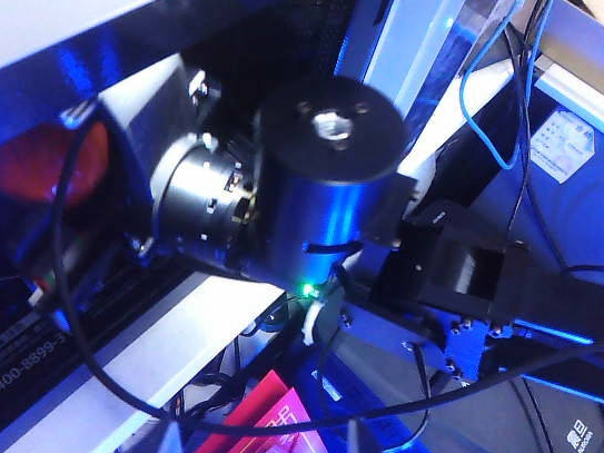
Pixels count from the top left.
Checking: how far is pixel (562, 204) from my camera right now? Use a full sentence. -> Pixel (562, 204) has a depth from the camera of 68 cm.
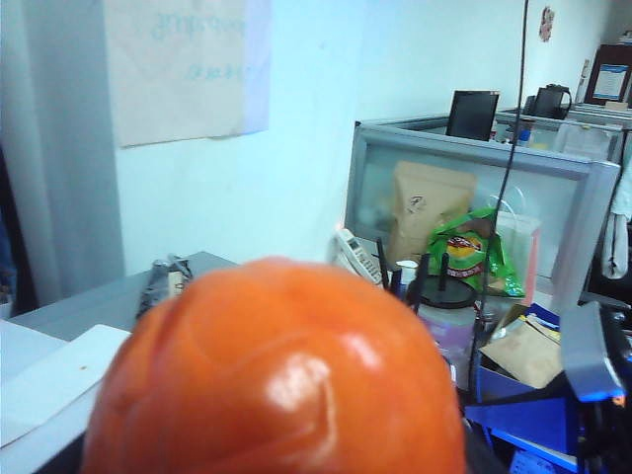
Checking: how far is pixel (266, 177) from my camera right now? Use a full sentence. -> Pixel (266, 177) has a depth from the camera of 82 cm.
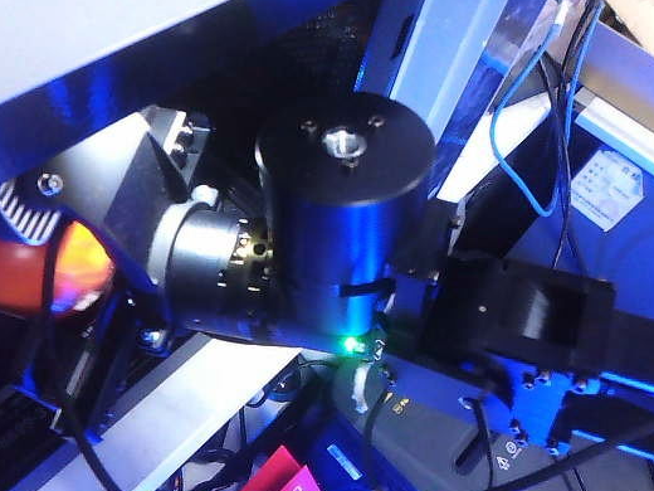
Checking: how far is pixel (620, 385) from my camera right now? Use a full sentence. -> Pixel (620, 385) has a depth from the camera of 20 cm.
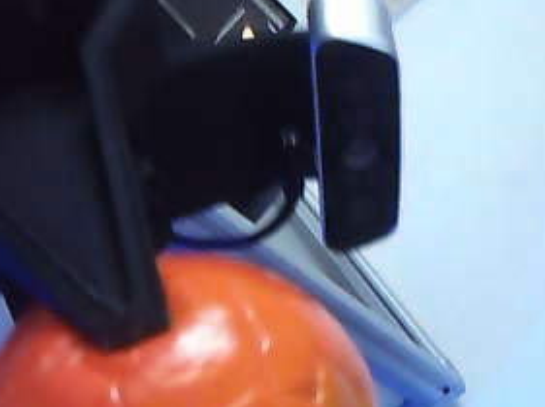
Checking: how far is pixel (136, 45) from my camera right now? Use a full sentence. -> Pixel (136, 45) has a depth from the camera of 19 cm.
